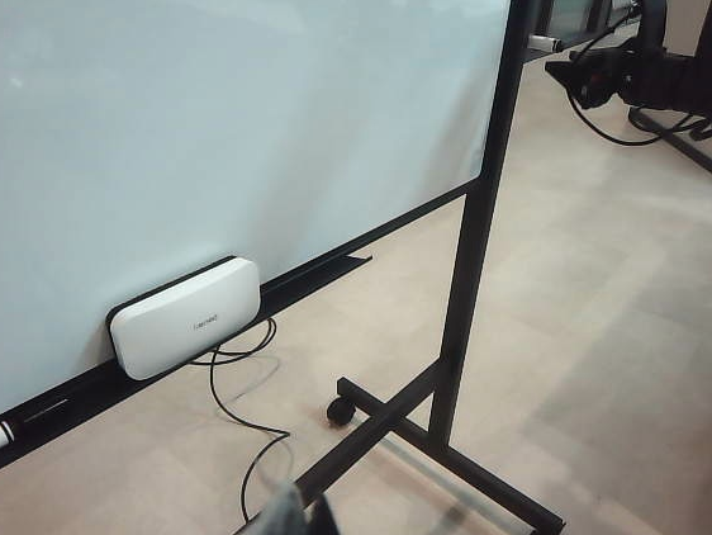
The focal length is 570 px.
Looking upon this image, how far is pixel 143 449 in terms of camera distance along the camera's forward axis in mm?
1227

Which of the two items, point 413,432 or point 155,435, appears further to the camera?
point 155,435

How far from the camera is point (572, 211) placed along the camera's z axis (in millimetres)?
2303

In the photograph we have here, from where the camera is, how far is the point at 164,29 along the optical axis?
1.252 ft

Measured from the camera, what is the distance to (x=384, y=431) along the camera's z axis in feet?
2.861

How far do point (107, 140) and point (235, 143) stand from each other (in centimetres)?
10.5

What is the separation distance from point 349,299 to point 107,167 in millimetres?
1350

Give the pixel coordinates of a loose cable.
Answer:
(246,421)

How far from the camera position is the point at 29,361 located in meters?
0.398

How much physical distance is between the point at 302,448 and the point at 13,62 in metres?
1.045

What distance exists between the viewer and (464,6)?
2.055 feet

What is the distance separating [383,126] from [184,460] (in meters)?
0.907

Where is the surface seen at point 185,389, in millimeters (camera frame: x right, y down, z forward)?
(-408, 294, 1376)

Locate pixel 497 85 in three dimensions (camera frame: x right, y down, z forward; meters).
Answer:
(0.180, -0.232, 0.742)

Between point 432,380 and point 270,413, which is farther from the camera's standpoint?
point 270,413

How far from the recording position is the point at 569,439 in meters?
1.280

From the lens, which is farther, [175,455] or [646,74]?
[175,455]

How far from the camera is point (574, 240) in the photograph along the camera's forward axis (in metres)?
2.090
